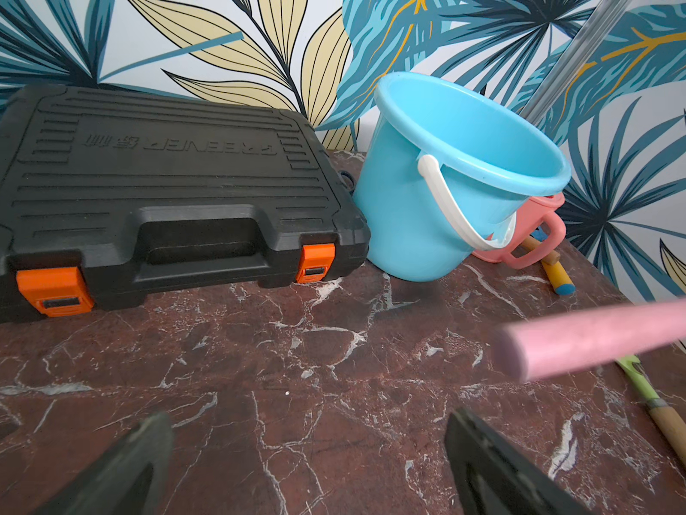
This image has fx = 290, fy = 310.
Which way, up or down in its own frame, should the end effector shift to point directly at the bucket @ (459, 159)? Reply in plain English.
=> To aim directly at the bucket @ (459, 159), the end effector must shift, in its own frame, up.
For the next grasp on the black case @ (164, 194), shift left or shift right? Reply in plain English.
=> The black case @ (164, 194) is positioned to the gripper's left.
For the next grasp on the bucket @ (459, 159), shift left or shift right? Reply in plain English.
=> The bucket @ (459, 159) is positioned to the gripper's right.
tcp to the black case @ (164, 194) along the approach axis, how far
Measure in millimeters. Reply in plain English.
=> The gripper's remaining advance to be level with the black case @ (164, 194) is 211 millimeters.
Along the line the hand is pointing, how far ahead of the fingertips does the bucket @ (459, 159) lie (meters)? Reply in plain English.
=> Along the tool axis, the bucket @ (459, 159) sits beyond the tool tip by 0.186 meters.
